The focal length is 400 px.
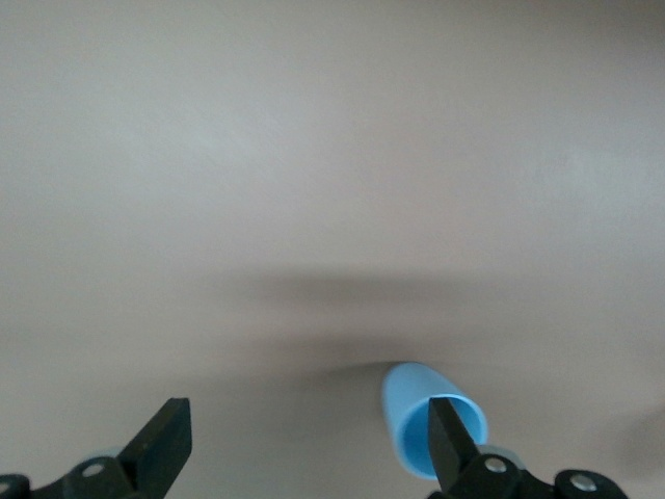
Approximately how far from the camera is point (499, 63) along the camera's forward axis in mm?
377

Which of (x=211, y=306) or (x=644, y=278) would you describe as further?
(x=644, y=278)

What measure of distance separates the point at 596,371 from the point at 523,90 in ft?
1.036

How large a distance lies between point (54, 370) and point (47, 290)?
7.9 centimetres

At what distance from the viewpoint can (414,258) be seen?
403 millimetres

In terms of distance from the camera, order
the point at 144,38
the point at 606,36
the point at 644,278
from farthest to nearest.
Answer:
the point at 644,278 → the point at 606,36 → the point at 144,38

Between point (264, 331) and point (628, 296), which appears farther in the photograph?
point (628, 296)

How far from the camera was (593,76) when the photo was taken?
15.29 inches

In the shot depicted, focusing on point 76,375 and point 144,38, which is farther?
point 76,375

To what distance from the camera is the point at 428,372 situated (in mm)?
394

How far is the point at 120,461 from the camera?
112mm

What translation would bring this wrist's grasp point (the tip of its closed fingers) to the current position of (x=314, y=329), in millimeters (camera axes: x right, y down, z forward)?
(-11, 13, 241)

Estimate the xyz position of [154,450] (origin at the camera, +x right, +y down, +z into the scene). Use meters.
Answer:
(-0.055, 0.060, 0.121)

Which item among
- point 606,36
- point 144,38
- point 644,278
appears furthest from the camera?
point 644,278

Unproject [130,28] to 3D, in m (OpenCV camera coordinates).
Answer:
(-0.176, -0.193, 0.341)

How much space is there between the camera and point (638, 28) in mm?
384

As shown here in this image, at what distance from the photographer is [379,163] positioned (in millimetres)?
383

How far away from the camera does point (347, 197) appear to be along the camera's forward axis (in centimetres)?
38.6

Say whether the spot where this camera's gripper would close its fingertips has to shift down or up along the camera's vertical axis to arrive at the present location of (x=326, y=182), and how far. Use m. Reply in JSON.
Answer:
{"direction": "up", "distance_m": 0.130}

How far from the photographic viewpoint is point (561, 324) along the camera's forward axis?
432 millimetres

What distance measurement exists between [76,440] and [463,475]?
1.429 feet

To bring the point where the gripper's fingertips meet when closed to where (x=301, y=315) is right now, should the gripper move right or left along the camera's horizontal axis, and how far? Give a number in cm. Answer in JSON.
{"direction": "left", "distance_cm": 2.3}

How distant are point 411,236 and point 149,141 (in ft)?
0.852

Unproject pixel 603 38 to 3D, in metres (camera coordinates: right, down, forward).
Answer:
(0.256, -0.206, 0.383)

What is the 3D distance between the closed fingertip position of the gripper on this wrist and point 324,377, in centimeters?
25.9

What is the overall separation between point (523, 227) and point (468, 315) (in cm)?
10.6

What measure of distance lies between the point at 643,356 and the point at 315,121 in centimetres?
44.2
